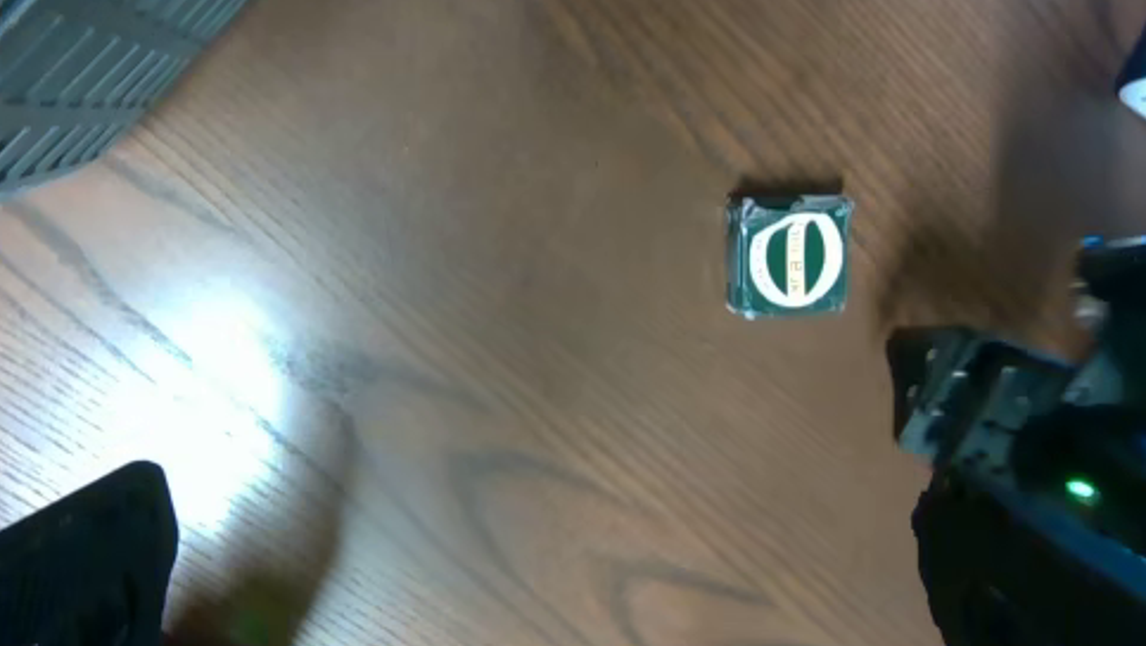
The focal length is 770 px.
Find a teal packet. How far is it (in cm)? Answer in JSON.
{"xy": [788, 231], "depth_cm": 41.2}
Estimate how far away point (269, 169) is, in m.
0.39
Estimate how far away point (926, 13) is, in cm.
44.9
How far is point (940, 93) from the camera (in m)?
0.46
